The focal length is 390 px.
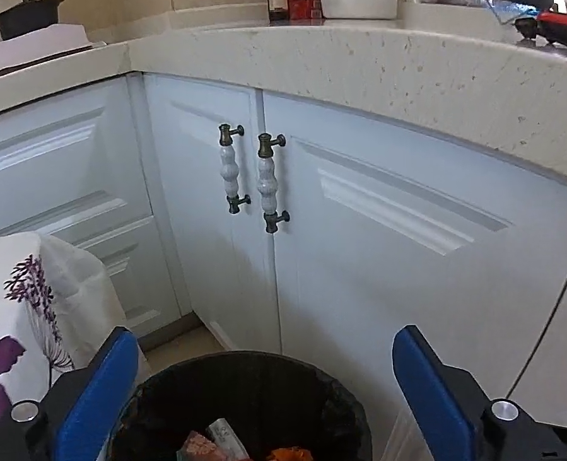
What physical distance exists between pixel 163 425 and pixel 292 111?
40.0 centimetres

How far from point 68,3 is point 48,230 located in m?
0.787

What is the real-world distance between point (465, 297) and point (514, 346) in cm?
6.0

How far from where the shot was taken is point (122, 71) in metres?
0.652

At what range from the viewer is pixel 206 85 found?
0.504 m

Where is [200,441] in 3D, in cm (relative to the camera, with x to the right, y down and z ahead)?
(-10.6, 27.8, 44.9)

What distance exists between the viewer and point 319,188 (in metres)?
0.397

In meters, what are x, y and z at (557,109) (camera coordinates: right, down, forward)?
(0.140, -0.061, 0.155)

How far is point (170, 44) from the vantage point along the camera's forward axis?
484 mm

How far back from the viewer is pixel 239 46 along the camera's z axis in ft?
1.175

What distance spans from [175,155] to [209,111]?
19.8cm

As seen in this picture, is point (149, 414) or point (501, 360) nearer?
point (501, 360)

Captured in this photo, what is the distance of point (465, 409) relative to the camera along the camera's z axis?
76 millimetres

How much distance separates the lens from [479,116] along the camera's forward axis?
19.7 centimetres

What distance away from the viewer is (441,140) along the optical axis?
0.256 m

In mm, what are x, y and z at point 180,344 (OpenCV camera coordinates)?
(-279, 311, 1001)

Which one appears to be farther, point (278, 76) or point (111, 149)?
point (111, 149)

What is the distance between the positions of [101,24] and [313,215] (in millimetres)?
1091

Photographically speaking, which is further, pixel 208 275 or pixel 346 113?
pixel 208 275

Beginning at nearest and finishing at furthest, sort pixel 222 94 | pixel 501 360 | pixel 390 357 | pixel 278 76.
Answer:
pixel 501 360 < pixel 278 76 < pixel 390 357 < pixel 222 94

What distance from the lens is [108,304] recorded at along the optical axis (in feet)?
1.740

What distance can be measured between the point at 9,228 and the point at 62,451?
75.7 centimetres

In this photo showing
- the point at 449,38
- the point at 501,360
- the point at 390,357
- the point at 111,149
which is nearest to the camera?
the point at 449,38
